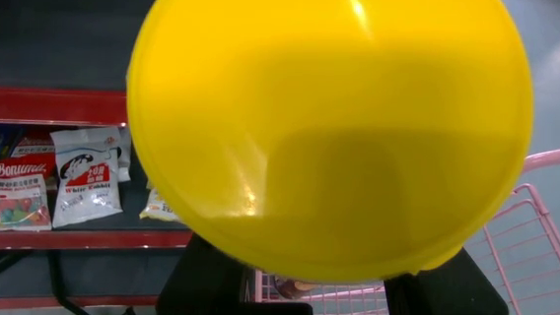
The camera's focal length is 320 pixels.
<question>I want to know how far the spot at (22,65) is from the camera.</question>
<answer>0.356 meters.</answer>
<question>Tell which is farther away: the spot at (135,255) or the spot at (50,205).</question>
<answer>The spot at (135,255).</answer>
<question>the spot at (102,31) vs the spot at (544,123), which is further away</question>
<answer>The spot at (544,123).</answer>
<question>Find the distance between the spot at (94,17) and the camera.</question>
<answer>0.418 meters.</answer>
<question>I want to know how far the spot at (44,264) is from the camera.</question>
<answer>1.002 meters.</answer>
<question>Measure the straight-line distance from the spot at (544,123) to the spot at (22,65).</question>
<answer>2.190 meters.</answer>
